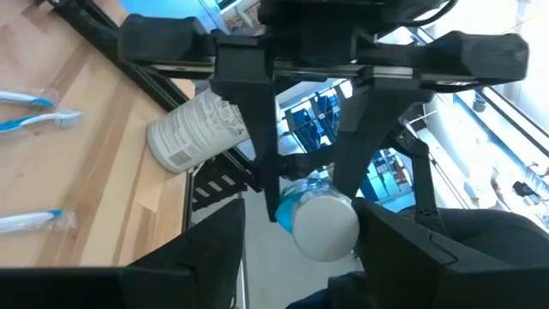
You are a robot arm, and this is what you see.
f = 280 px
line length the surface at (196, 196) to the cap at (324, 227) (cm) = 70
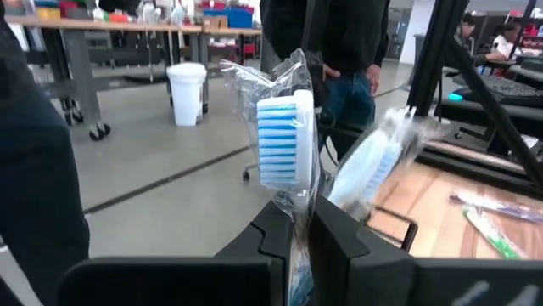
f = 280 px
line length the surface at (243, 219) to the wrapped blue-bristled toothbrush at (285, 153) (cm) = 156
